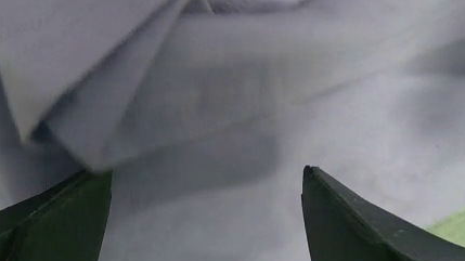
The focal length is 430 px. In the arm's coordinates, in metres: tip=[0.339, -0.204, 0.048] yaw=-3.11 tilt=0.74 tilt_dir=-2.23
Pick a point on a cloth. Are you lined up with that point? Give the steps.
Cloth: at (235, 23)
Going straight down, the gripper lands at: (173, 146)
Offset right in the picture ≈ 0.020 m
Offset up in the picture ≈ 0.050 m
Picture right, in the arm's axes = (cos(yaw), sin(yaw)) = (cos(-3.11), sin(-3.11)) = (-1.000, -0.032)
Picture up, in the arm's axes = (-sin(yaw), cos(yaw)) = (0.032, -1.000)
Move = offset right × picture right + offset up × picture up = 0.020 × (-1.000, -0.032) + 0.050 × (0.032, -1.000) = (-0.018, -0.051) m
New position = tip + move = (0.339, -0.204) + (-0.018, -0.051) = (0.321, -0.255) m
Length of the move = √((-0.018)² + (-0.051)²) = 0.054 m
Lined up (within 0.02 m)? 0.054 ≥ 0.02, so no
